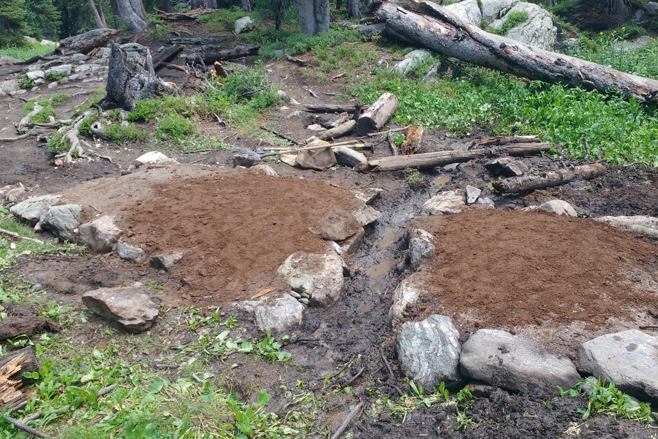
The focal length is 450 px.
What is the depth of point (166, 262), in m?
4.879
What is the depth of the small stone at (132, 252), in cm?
501.2
